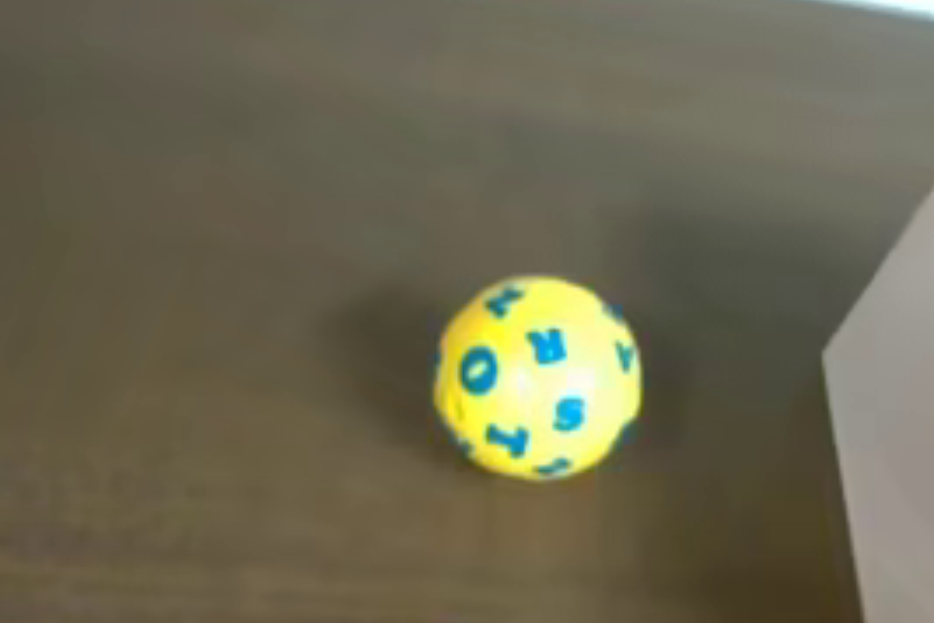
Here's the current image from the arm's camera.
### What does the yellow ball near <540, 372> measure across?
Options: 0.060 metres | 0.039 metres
0.060 metres

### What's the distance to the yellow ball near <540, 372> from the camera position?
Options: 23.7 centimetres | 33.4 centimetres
33.4 centimetres

